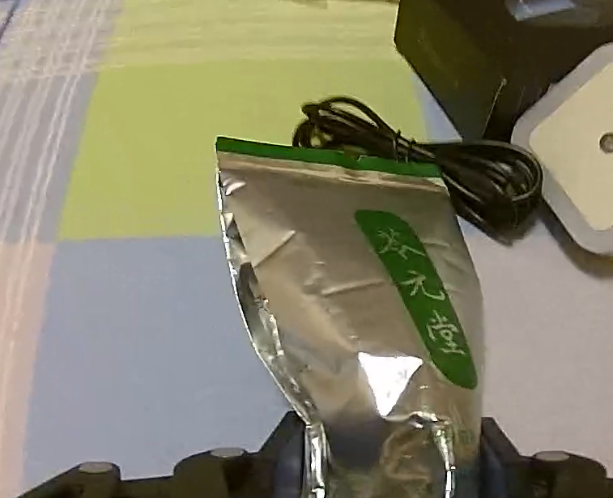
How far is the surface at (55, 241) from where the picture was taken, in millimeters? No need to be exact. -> Around 216 millimeters
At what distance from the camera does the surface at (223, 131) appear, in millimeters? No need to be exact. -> Around 242 millimeters
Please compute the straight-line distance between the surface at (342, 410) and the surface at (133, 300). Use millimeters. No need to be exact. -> Around 106 millimeters
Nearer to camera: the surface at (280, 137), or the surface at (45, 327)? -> The surface at (45, 327)
